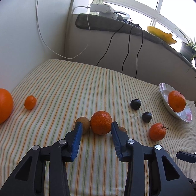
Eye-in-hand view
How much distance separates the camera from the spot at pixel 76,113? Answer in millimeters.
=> 163 millimeters
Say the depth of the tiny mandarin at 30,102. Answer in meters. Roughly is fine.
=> 0.14 meters
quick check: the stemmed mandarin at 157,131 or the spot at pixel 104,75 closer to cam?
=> the stemmed mandarin at 157,131
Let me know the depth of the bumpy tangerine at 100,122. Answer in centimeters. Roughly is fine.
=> 13 centimeters
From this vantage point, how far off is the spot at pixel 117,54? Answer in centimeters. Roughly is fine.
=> 39 centimeters
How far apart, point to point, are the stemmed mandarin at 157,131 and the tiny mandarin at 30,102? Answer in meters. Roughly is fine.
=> 0.24 meters
